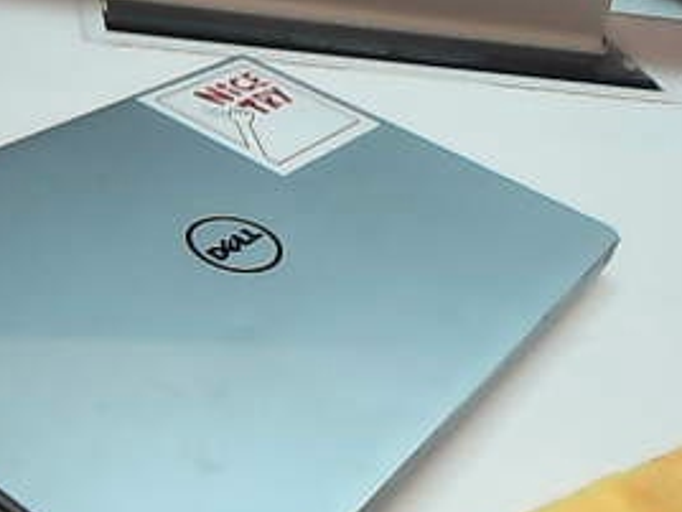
> whether the spot at pixel 528,215 is farther from the viewer than the spot at pixel 545,98
Return a boolean.
false
> Which has the larger depth value, the spot at pixel 309,85 or the spot at pixel 187,480?
The spot at pixel 309,85.
> Tell me: the spot at pixel 115,416 or the spot at pixel 487,411, which is nearer the camera?
The spot at pixel 115,416 sits closer.
> Compute the depth of the spot at pixel 304,128 in camera coordinates. I need it in cm.
57.0 cm, roughly.
> Roughly how far is the spot at pixel 187,480 from the spot at pixel 309,85 in the actual scene? I need it in cm.
About 30.6 cm, straight-line.
> What is the direct line distance between the spot at pixel 528,215 and the spot at pixel 115,416? I need it in cm.
24.9 cm
